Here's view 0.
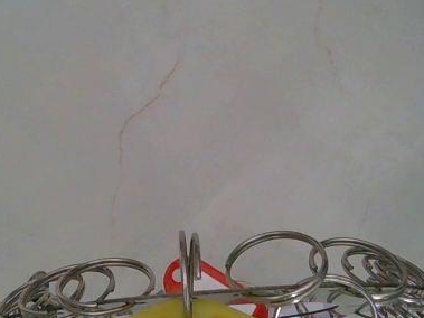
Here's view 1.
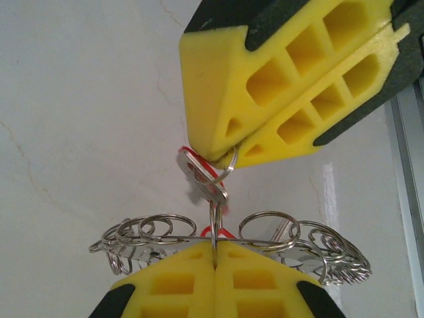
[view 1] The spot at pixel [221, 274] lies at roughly 6.7 cm from the camera.
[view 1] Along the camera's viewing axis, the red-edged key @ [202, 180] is 9.1 cm out.
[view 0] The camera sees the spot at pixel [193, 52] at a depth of 32.4 cm.
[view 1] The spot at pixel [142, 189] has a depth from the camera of 25.8 cm.
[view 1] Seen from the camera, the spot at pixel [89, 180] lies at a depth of 26.3 cm.
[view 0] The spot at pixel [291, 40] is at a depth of 32.4 cm.
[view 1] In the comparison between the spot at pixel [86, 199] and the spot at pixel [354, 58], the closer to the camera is the spot at pixel [354, 58].
